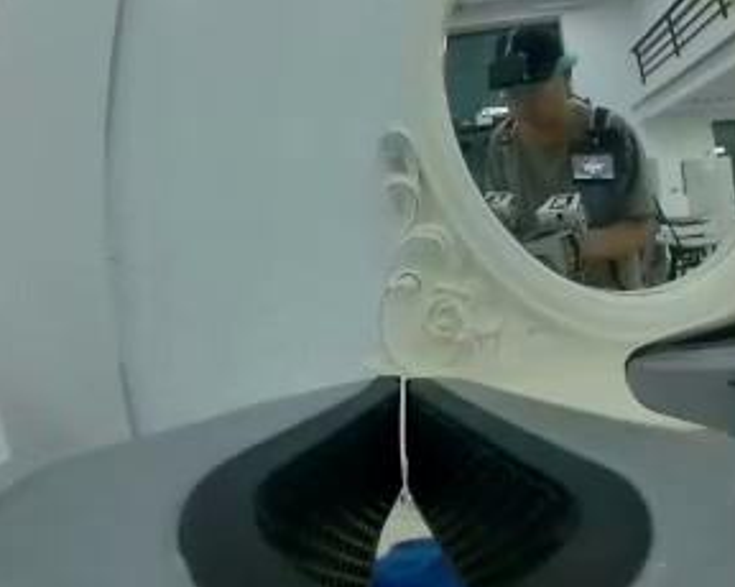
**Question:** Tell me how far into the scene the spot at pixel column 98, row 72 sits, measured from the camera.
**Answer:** 55.0 centimeters

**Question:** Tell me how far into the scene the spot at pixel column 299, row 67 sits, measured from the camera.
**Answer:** 50.4 centimeters

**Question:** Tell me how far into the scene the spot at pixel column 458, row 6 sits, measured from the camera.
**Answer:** 40.4 centimeters

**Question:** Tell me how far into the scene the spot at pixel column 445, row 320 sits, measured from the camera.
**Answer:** 47.5 centimeters

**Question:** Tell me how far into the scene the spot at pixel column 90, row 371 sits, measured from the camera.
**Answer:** 59.3 centimeters

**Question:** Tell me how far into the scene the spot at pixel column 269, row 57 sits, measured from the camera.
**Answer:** 51.3 centimeters

